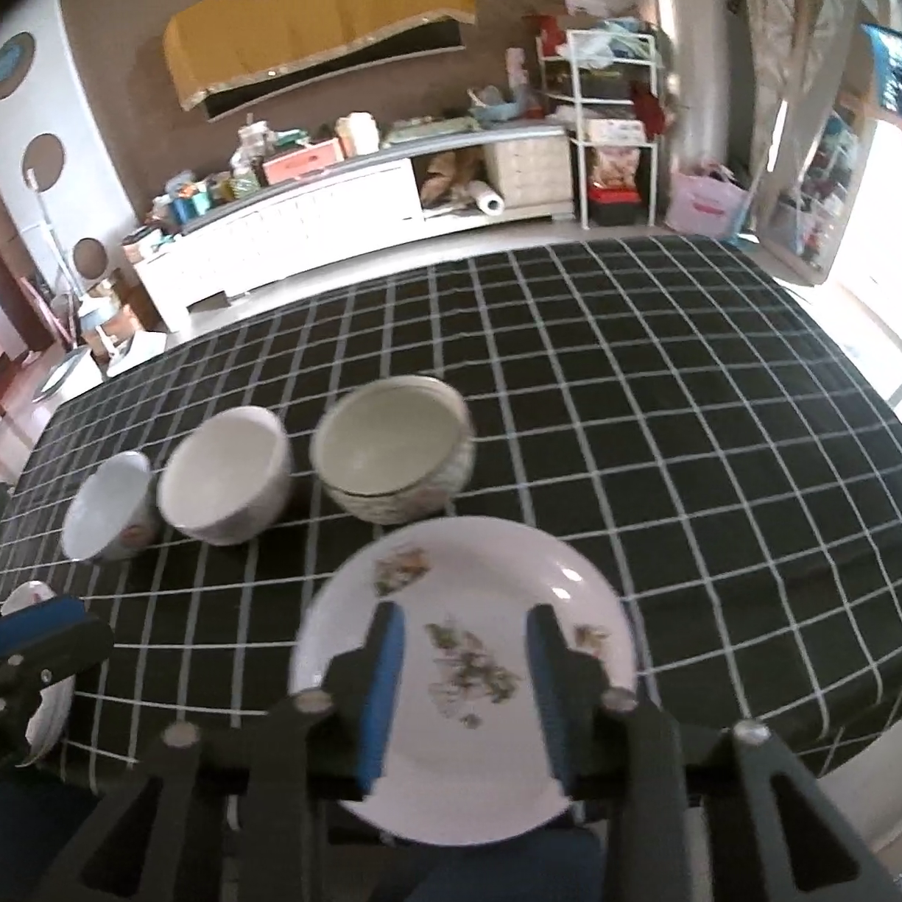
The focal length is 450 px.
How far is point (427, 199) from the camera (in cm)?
146.3
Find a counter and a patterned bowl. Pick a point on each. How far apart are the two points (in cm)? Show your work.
Counter: at (721, 411), depth ≈ 32.2 cm
Patterned bowl: at (393, 459), depth ≈ 30.0 cm
Offset in the image plane ≈ 26.3 cm
Depth offset = 32.2 - 30.0 = 2.2 cm
Straight-line distance = √(offset in the image plane² + depth offset²) = √(26.3² + 2.2²) = 26.4 cm
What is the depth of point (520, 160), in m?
1.309
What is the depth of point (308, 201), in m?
1.278
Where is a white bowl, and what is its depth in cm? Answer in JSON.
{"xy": [225, 477], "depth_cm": 32.2}
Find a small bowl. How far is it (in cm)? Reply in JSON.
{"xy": [107, 506], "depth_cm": 32.9}
